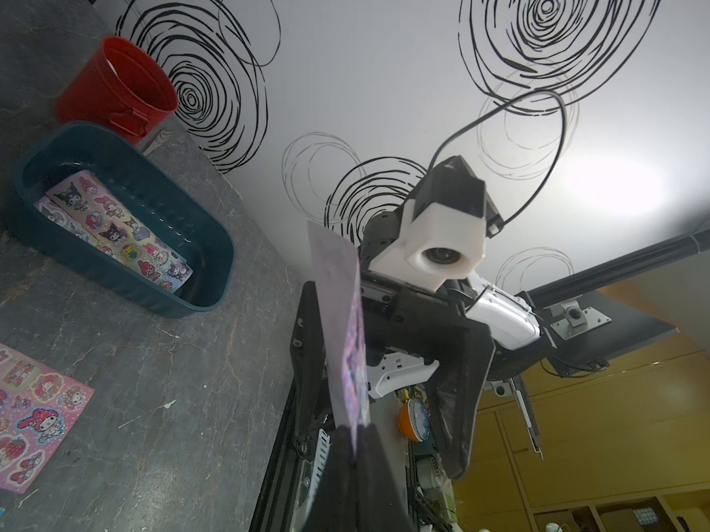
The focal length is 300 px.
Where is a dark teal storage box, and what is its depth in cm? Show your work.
Pixel: (84, 146)
Edges: (93, 280), (155, 166)
Size in the image = √((155 − 93)² + (280 − 166)²) = 130 px
Physical size ≈ 16.7 cm
Depth = focal length × physical size ÷ size in the image = 300 × 16.7 ÷ 130 = 38.5 cm
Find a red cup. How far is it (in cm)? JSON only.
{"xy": [122, 95], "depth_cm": 36.7}
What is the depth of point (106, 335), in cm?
34.7
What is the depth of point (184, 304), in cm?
37.5
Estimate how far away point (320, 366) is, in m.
0.165
